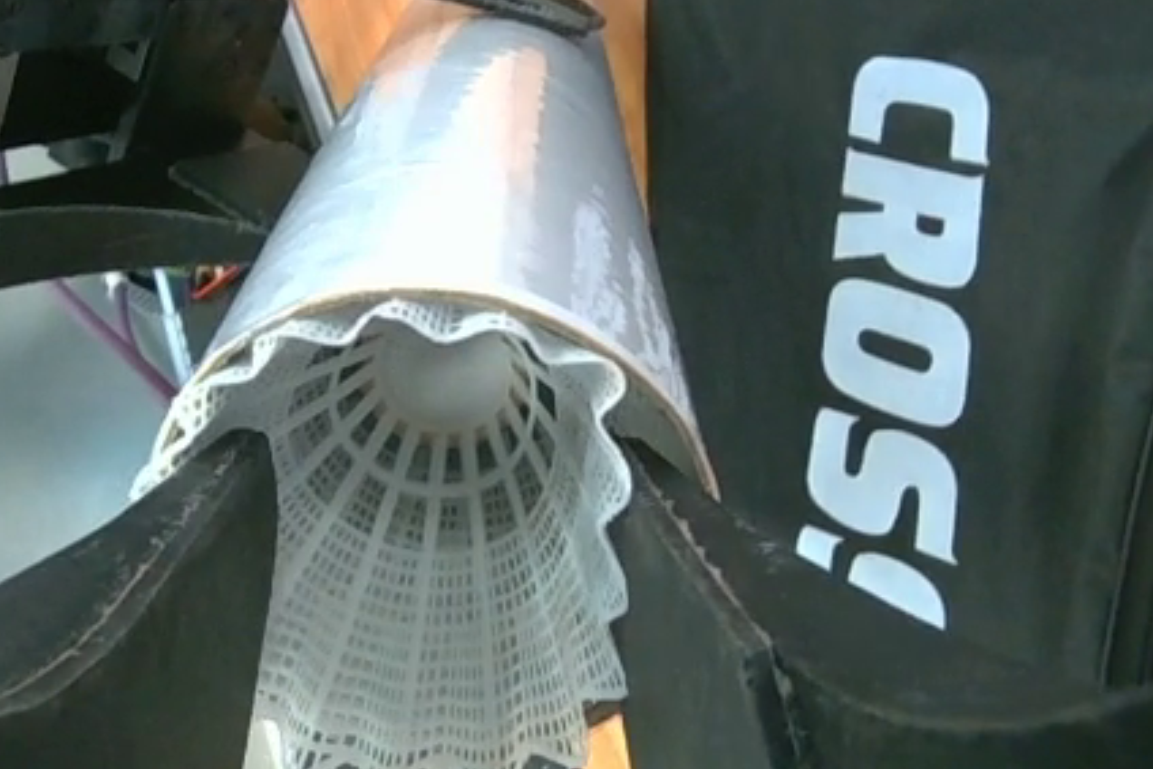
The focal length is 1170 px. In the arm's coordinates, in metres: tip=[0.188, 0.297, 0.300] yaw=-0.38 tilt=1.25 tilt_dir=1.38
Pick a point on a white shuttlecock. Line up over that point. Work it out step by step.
White shuttlecock: at (439, 593)
Spot straight below the gripper: (489, 481)
Gap right in the image ≈ -0.004 m
Gap up in the image ≈ -0.017 m
Image right, in the arm's axes = (cos(yaw), sin(yaw)) = (cos(-0.38), sin(-0.38)) = (0.929, -0.371)
Image up, in the arm's axes = (-sin(yaw), cos(yaw)) = (0.371, 0.929)
Move = gap right × image right + gap up × image up = -0.004 × (0.929, -0.371) + (-0.017) × (0.371, 0.929) = (-0.010, -0.014) m
Goal = tip + move = (0.188, 0.297) + (-0.010, -0.014) = (0.178, 0.283) m
Distance to move = √((-0.010)² + (-0.014)²) = 0.017 m
Lined up already (within 0.02 m)? 0.017 < 0.02, so yes
